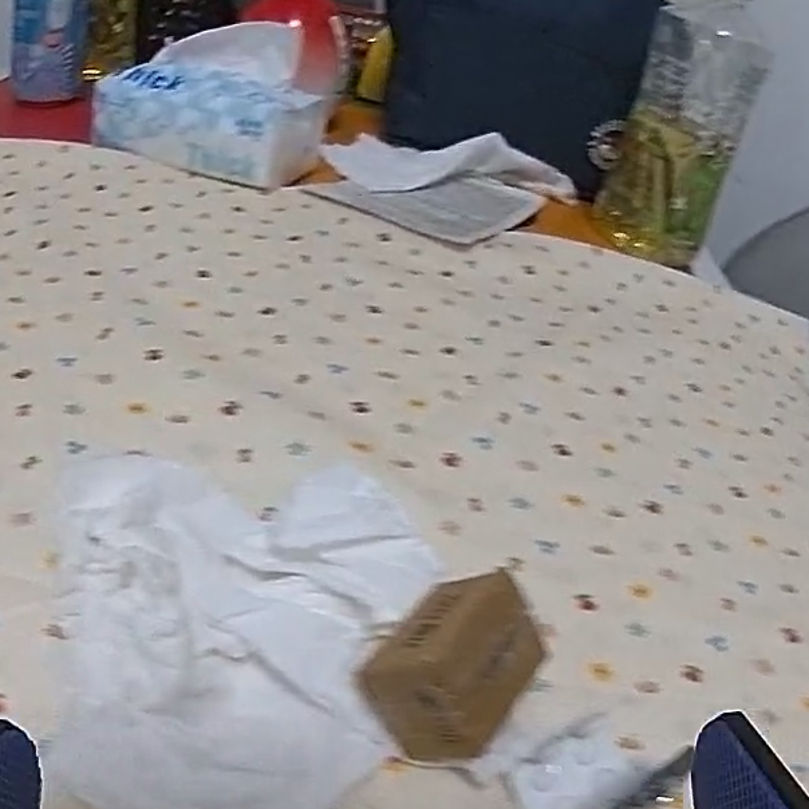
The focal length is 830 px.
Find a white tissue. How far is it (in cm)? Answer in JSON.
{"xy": [216, 727], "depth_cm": 20.7}
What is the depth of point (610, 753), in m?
0.23
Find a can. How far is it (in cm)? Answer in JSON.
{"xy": [52, 8], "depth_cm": 53.5}
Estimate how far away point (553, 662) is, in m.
0.26
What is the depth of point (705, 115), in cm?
48.7
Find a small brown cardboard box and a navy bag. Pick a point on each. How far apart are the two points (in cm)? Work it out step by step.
Small brown cardboard box: at (446, 674), depth ~ 20.0 cm
Navy bag: at (513, 44), depth ~ 54.9 cm
Gap in the image plane ~ 39.5 cm
Depth gap = 54.9 - 20.0 = 34.9 cm
Total distance = sqrt(gap in the image plane**2 + depth gap**2) = sqrt(39.5**2 + 34.9**2) = 52.7 cm
